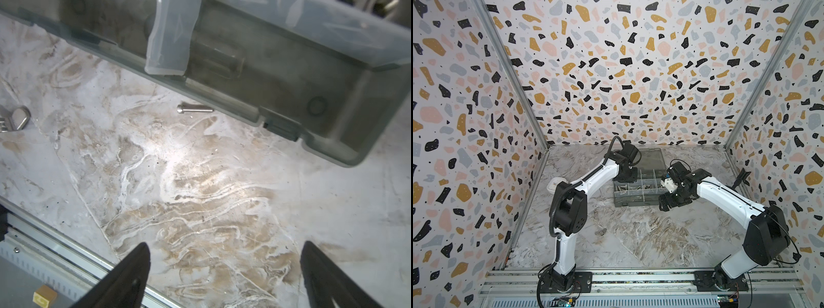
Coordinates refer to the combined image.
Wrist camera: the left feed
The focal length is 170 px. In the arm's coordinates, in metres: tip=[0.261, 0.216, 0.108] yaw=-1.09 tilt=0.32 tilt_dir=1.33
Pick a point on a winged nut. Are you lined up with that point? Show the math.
Winged nut: pixel (20, 118)
Spot straight below the gripper: (245, 180)
Error right in the image: about -0.284 m
Error up in the image: about 0.055 m
Image right, in the arm's axes = (cos(yaw), sin(yaw)) = (cos(-1.09), sin(-1.09)) = (0.462, -0.887)
Image up, in the arm's axes = (-sin(yaw), cos(yaw)) = (0.887, 0.462)
Move = error right * image right + error up * image up = -0.284 * (0.462, -0.887) + 0.055 * (0.887, 0.462) = (-0.082, 0.277) m
New position = tip + move = (0.261, 0.216) + (-0.082, 0.277) = (0.179, 0.493) m
Distance to move = sqrt((-0.082)^2 + 0.277^2) = 0.289 m
Lined up (within 0.02 m)? 0.289 >= 0.02, so no
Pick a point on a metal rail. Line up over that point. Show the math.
Metal rail: pixel (62, 248)
Spot straight below the gripper: (245, 180)
Error right in the image: about -0.291 m
Error up in the image: about -0.138 m
Image right, in the arm's axes = (cos(yaw), sin(yaw)) = (cos(-1.09), sin(-1.09)) = (0.462, -0.887)
Image up, in the arm's axes = (-sin(yaw), cos(yaw)) = (0.887, 0.462)
Move = error right * image right + error up * image up = -0.291 * (0.462, -0.887) + (-0.138) * (0.887, 0.462) = (-0.257, 0.194) m
New position = tip + move = (0.261, 0.216) + (-0.257, 0.194) = (0.004, 0.410) m
Distance to move = sqrt((-0.257)^2 + 0.194^2) = 0.322 m
Lined up to begin with (within 0.02 m)? 0.322 >= 0.02, so no
